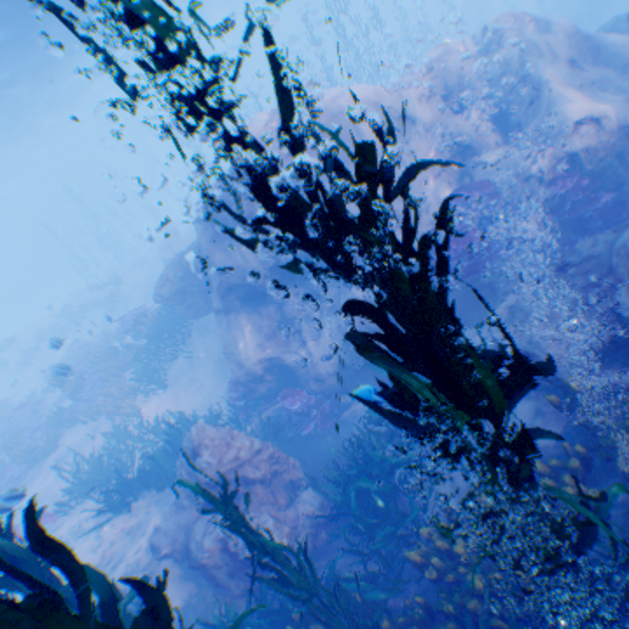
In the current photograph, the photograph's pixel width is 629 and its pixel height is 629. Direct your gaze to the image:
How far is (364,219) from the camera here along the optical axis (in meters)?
2.36

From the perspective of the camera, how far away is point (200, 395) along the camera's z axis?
60.9ft

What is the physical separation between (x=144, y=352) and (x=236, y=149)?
20091 mm

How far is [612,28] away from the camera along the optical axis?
17.4m

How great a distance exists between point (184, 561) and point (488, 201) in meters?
9.81

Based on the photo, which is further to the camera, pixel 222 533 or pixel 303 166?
pixel 222 533

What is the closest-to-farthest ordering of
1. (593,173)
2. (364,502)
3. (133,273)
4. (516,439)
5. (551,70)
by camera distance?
(516,439) → (364,502) → (593,173) → (551,70) → (133,273)

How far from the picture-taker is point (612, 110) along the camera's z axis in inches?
454

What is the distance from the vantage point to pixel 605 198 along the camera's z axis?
10.9 metres

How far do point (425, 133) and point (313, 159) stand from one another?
278 centimetres

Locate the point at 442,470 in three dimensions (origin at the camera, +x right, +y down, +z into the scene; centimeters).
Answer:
(208, 253, 875)

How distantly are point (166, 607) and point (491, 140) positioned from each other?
517 inches

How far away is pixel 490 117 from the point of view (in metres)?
14.4

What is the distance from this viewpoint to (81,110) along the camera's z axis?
56.1 metres

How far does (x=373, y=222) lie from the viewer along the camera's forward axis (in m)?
2.34

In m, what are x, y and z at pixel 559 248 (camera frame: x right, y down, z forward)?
(4.87, -1.28, 10.75)

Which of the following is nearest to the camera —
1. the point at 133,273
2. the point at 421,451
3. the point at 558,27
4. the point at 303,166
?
the point at 303,166

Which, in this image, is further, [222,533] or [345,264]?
[222,533]

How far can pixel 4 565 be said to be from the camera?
2622 mm

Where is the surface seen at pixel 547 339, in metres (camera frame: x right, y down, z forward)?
(3.32, 0.37, 7.68)

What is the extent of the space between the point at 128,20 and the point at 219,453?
9.64 meters

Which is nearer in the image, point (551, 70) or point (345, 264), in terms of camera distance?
point (345, 264)

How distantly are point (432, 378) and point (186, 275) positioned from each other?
15.5 metres
